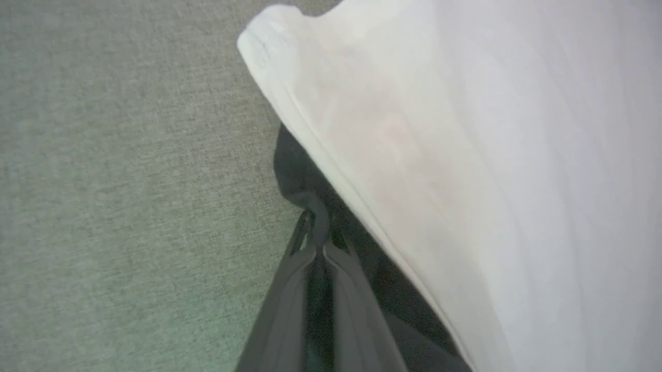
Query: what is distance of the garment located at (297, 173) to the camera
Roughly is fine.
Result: Looks like 108mm.
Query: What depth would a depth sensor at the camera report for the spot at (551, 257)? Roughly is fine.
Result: About 121mm.
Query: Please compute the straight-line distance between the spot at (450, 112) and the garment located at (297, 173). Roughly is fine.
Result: 80mm or so.
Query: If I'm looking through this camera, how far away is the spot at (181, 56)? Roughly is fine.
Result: 111mm, roughly.
